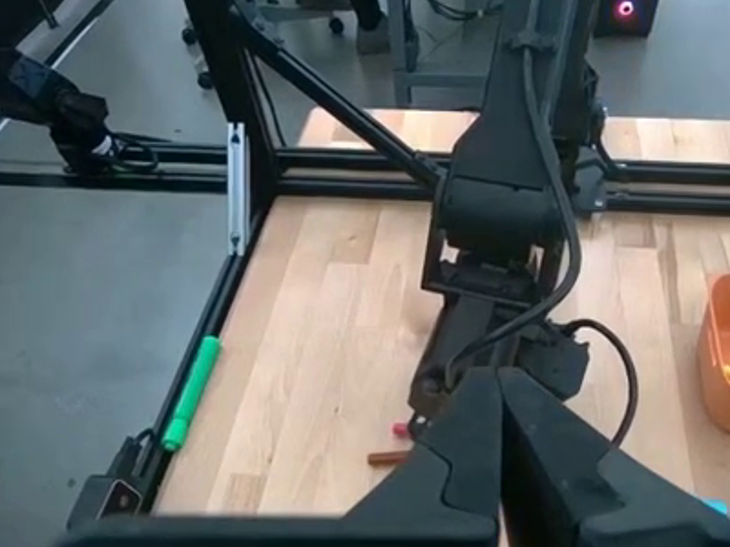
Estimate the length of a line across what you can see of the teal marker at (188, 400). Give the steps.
True span ≈ 12.0 cm
Edge pixels: (169, 451), (213, 337)
Span in pixels = √((213 − 169)² + (451 − 337)²) = 122 px
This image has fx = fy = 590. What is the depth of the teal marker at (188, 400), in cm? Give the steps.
Depth = focal length × true span / span in pixels = 590 × 12.0 / 122 = 58.0 cm
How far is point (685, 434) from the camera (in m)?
0.531
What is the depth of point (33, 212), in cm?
198.4
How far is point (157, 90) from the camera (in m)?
2.312
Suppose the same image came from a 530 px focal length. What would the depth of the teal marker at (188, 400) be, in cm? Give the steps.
Depth = focal length × true span / span in pixels = 530 × 12.0 / 122 = 52.1 cm
